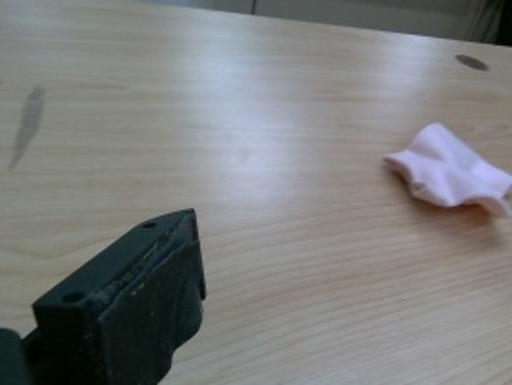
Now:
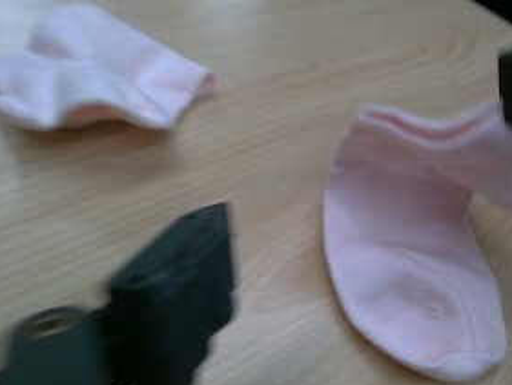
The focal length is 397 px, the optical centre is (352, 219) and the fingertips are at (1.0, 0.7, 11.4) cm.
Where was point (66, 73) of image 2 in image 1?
[451, 173]
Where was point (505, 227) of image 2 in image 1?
out of view
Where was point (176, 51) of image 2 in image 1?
[486, 161]
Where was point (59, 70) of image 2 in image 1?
[444, 169]
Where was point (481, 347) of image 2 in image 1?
out of view
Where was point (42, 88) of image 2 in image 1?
[440, 181]
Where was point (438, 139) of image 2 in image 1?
out of view
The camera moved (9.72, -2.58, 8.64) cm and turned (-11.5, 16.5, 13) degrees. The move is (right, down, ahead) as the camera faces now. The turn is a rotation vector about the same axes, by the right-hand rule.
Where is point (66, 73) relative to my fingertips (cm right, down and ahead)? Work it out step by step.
Match in image 1: (451, 173)
Lens distortion: small
With the camera's turn undone = (451, 173) rotated by (11.5, -16.5, -13) degrees = (315, 83)
Parallax in x = 315 - 66 = 249 px
Pixels from centre = 315 - 352 = -37 px
Depth = (focal length × move right - pixels from centre × move ahead) / parallax = (397 × 9.72 - (-37) × 8.64) / 249 = (3858.84 - (-319.68)) / 249 = 4178.52 / 249 = 16.8 cm
Right of the camera = (x - centre x) × depth / focal length = (66 - 352) × 16.8 / 397 = -12.1 cm
Down from the camera = (y - centre y) × depth / focal length = (73 - 219) × 16.8 / 397 = -6.2 cm
From the fingertips = (right, down, depth) - fingertips = (-12.1, -6.2, 16.8) - (1.0, 0.7, 11.4) = (-13.1, -6.9, 5.4) cm
Would the fingertips close on that exact spot? no
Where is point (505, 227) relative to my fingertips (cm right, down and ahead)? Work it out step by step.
Match in image 1: out of view, so can't triangulate
Depth ≈ 22.2 cm
Right of the camera = (x - centre x) × depth / focal length = (505 - 352) × 22.2 / 397 = 8.6 cm
Down from the camera = (y - centre y) × depth / focal length = (227 - 219) × 22.2 / 397 = 0.4 cm
From the fingertips = (right, down, depth) - fingertips = (8.6, 0.4, 22.2) - (1.0, 0.7, 11.4) = (7.6, -0.3, 10.8) cm
Would the fingertips close on that exact spot? no
